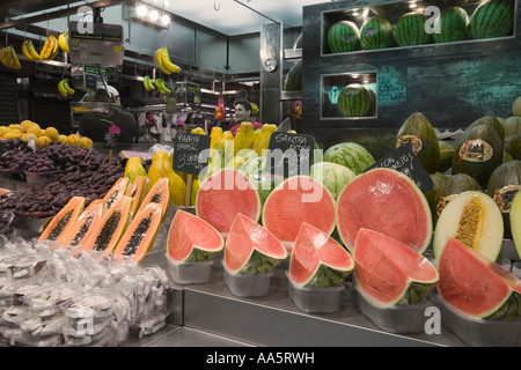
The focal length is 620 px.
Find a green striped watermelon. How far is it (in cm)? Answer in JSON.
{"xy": [350, 156], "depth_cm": 209.1}
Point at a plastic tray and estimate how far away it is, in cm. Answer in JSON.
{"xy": [396, 316], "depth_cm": 146.1}
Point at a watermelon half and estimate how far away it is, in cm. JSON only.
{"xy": [384, 208], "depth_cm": 171.5}
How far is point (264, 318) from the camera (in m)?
1.605
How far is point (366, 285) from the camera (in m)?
1.539
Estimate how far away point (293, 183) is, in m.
1.857
